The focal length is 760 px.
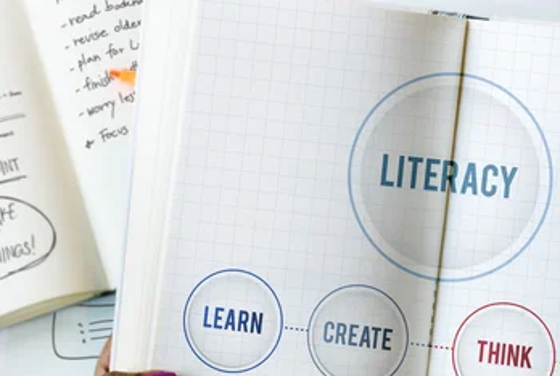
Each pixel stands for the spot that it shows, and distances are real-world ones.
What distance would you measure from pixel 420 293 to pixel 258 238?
12 cm

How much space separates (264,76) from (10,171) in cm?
28

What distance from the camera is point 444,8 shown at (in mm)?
682

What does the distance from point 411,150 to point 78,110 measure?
0.32 meters

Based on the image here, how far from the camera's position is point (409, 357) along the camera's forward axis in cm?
51

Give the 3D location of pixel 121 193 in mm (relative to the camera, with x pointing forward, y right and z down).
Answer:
(677, -135, 5)

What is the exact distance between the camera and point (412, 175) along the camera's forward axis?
51cm

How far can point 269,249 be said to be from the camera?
0.52m

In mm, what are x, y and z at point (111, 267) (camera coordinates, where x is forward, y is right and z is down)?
(676, -144, 69)

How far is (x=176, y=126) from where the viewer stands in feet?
1.71

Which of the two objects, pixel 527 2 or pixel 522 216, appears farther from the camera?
pixel 527 2

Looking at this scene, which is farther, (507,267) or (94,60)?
(94,60)

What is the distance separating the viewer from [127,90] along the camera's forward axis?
2.26 ft

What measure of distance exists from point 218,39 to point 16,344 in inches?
14.0

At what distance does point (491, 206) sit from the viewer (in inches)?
19.7

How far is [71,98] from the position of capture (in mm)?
691

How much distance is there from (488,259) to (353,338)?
105 mm

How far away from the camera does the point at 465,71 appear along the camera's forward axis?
0.51m

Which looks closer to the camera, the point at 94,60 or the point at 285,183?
the point at 285,183

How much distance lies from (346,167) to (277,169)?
0.05 meters

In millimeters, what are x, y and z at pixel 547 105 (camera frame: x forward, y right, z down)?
(495, 178, -55)
